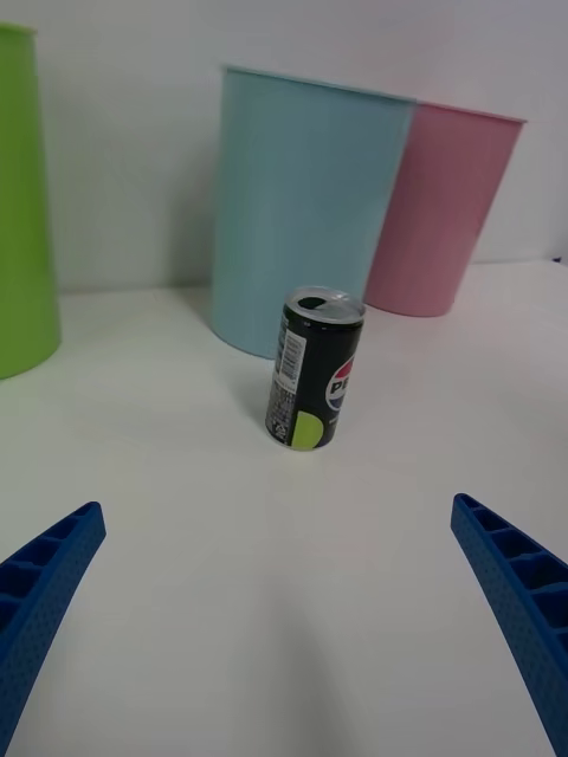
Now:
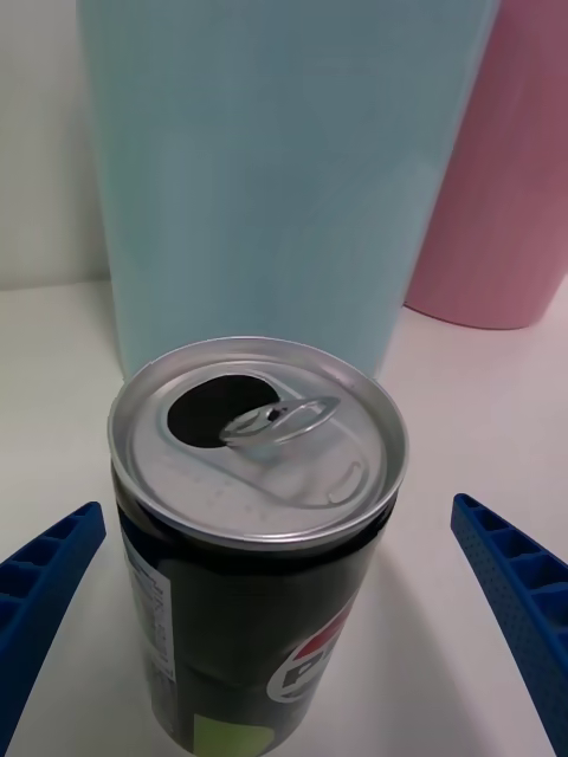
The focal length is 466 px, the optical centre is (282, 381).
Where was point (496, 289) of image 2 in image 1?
[418, 291]
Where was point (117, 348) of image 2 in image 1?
[205, 320]
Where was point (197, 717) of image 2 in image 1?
[299, 413]
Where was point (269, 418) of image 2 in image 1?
[326, 305]
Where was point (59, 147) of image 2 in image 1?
[170, 208]
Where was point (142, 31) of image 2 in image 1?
[264, 178]
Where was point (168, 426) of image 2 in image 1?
[299, 304]
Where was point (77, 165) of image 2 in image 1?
[178, 217]
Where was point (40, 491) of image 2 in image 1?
[195, 376]
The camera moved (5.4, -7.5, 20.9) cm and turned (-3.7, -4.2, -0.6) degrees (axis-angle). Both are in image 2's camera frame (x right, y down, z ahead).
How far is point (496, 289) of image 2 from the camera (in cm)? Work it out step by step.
In image 1: (418, 291)
Lens distortion: small
Corrected for the turn = (418, 291) rotated by (3.7, 4.2, 0.6) degrees = (459, 258)
Shift in x = 459 − 496 = -37 px
Pixels from centre = 459 − 282 = 177 px
Depth = (focal length × move right − pixels from centre × move ahead) / shift = (466 × 5.4 − 177 × 20.9) / (-37) = (2516.4 − 3699.3) / (-37) = -1182.9 / (-37) = 32.0 cm
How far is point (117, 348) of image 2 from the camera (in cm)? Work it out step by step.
In image 1: (205, 320)
Lens distortion: small
Corrected for the turn = (205, 320) rotated by (3.7, 4.2, 0.6) degrees = (240, 289)
Shift in x = 240 − 117 = 123 px
Pixels from centre = 240 − 282 = -42 px
Depth = (focal length × move right − pixels from centre × move ahead) / shift = (466 × 5.4 − (-42) × 20.9) / 123 = (2516.4 − (-877.8)) / 123 = 3394.2 / 123 = 27.6 cm
